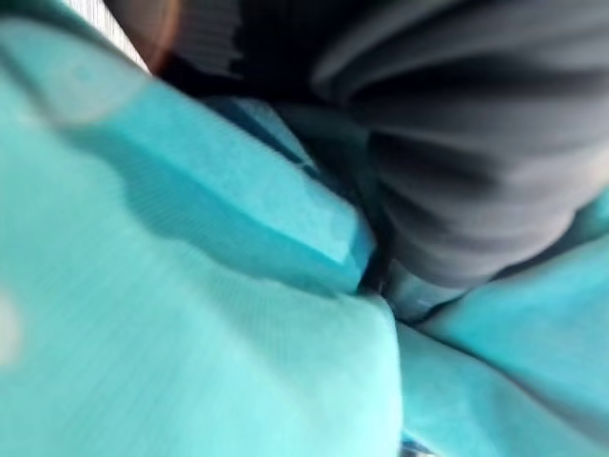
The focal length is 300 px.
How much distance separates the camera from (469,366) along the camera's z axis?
82 millimetres

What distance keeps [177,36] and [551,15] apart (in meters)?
0.10

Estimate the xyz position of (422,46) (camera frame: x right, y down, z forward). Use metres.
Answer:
(0.019, -0.034, 0.051)

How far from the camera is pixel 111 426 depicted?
0.04 meters

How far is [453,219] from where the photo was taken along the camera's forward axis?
6.7cm

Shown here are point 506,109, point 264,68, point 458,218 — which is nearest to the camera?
point 506,109

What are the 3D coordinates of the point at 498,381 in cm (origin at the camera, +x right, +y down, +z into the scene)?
(5.1, 3.7, 8.1)

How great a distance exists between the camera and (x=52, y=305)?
0.06m

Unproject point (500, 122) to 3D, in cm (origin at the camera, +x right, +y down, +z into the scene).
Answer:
(3.0, -2.0, 4.8)

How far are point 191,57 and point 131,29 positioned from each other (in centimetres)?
2.0

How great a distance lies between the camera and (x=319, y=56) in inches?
2.61

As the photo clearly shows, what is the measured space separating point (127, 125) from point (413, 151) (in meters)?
0.06

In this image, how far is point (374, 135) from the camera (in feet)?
0.23

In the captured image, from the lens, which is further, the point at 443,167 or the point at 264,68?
the point at 264,68

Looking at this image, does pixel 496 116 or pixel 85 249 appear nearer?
pixel 496 116

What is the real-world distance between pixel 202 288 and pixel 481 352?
7.6 centimetres

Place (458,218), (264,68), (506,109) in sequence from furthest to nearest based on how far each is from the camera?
1. (264,68)
2. (458,218)
3. (506,109)

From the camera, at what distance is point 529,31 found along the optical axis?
0.04 m

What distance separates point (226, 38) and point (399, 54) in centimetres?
6.1

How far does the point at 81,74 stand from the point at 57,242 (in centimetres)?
3.7

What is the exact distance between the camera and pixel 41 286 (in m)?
0.06

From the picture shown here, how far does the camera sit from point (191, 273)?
0.207ft
